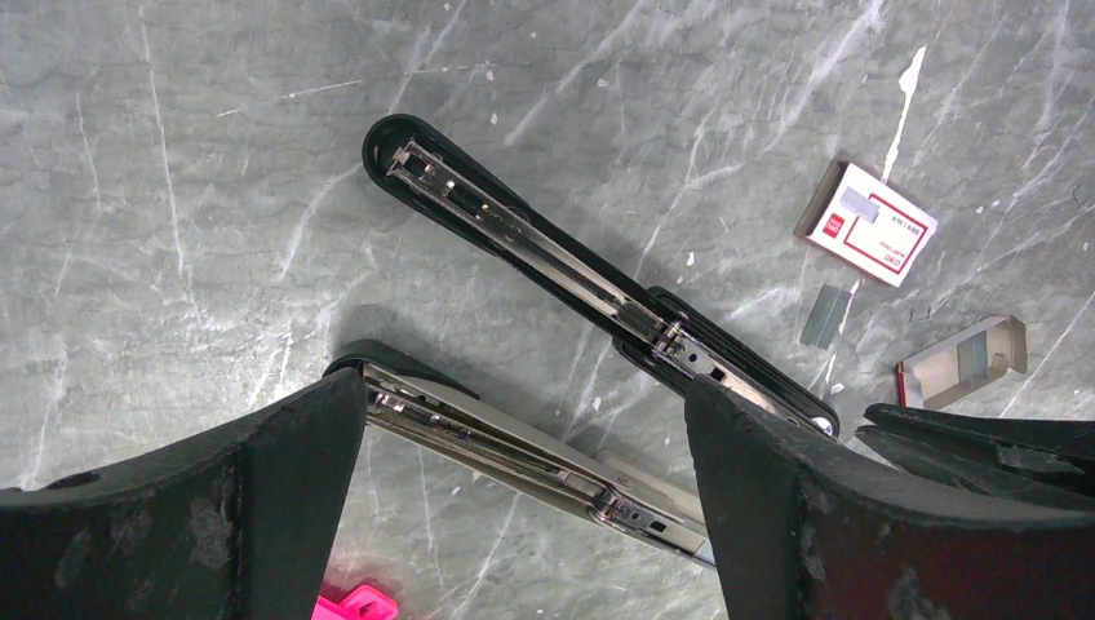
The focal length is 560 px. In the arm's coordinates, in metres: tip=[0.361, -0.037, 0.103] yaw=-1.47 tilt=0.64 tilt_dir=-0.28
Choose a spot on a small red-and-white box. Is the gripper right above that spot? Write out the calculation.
Small red-and-white box: pixel (860, 220)
Where the gripper would land: (472, 288)
Error right in the picture ≈ 0.186 m
Error up in the picture ≈ 0.026 m
Picture right, in the arm's axes = (cos(yaw), sin(yaw)) = (cos(-1.47), sin(-1.47)) = (0.101, -0.995)
Picture up, in the arm's axes = (-sin(yaw), cos(yaw)) = (0.995, 0.101)
Move = error right * picture right + error up * picture up = 0.186 * (0.101, -0.995) + 0.026 * (0.995, 0.101) = (0.045, -0.182) m
Goal = tip + move = (0.361, -0.037) + (0.045, -0.182) = (0.406, -0.219) m
Distance to move = sqrt(0.045^2 + (-0.182)^2) = 0.187 m
Lined up (within 0.02 m)? 0.187 >= 0.02, so no
